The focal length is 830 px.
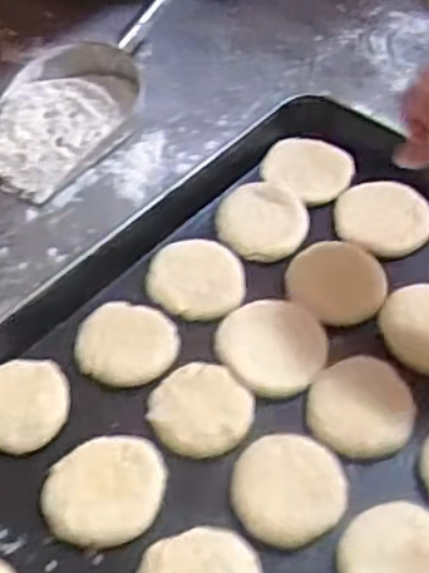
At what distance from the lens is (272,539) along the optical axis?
591 mm

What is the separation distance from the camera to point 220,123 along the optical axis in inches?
35.00

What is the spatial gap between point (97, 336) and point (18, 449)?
0.358 ft

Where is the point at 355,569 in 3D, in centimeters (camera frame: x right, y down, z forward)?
(9.2, 18.5, 57.4)

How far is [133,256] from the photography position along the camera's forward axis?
2.463ft

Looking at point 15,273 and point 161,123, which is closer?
point 15,273

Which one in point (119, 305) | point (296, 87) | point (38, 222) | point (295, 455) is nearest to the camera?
point (295, 455)

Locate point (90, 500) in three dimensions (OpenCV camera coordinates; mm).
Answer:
(-87, 150, 601)

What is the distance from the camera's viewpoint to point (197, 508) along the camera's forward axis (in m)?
0.61

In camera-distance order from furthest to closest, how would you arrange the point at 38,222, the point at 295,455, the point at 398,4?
the point at 398,4
the point at 38,222
the point at 295,455

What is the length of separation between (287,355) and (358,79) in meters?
0.39

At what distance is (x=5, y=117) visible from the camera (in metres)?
0.87

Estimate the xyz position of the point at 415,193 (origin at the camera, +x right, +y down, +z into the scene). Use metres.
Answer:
(0.189, -0.087, 0.783)

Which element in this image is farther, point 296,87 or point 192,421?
point 296,87

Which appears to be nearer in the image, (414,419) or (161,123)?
(414,419)

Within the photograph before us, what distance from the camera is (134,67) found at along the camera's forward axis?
94.0 cm

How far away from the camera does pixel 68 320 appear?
0.73m

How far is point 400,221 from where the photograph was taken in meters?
0.77

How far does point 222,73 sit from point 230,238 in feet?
0.87

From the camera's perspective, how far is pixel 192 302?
716 millimetres

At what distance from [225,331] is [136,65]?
0.40 m

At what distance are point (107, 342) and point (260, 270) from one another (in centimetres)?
15.2

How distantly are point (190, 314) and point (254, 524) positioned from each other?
189 mm
